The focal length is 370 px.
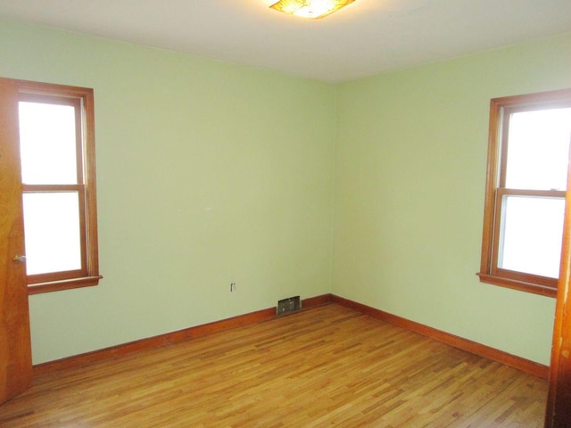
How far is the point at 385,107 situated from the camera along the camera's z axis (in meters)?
3.89

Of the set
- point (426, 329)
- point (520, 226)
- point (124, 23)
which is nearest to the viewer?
point (124, 23)

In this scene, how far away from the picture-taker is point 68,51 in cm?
275

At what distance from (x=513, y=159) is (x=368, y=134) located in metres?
1.47

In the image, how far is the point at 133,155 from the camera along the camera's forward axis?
10.2 ft

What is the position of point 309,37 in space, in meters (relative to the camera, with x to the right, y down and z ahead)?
(0.18, -1.34, 2.79)

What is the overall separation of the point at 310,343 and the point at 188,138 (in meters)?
2.21

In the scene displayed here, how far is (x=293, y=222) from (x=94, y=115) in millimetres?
2242

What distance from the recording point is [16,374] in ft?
8.31

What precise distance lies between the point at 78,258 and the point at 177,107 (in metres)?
1.51

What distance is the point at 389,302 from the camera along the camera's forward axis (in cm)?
397

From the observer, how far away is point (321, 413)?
2.42 m

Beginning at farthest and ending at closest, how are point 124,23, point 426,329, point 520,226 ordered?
point 426,329
point 520,226
point 124,23

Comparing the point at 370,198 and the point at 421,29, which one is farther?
the point at 370,198

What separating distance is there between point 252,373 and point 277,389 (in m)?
0.29

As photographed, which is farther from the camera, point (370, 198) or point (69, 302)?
point (370, 198)

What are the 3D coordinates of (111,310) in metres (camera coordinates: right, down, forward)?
(-1.46, 0.81, 3.10)

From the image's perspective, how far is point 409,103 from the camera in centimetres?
368

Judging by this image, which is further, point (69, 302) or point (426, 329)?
point (426, 329)

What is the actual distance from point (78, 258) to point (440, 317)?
328cm

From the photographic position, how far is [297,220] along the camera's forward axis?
4234 millimetres

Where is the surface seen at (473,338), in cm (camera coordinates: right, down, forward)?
(168, 111, 330)

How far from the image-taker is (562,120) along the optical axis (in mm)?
2785
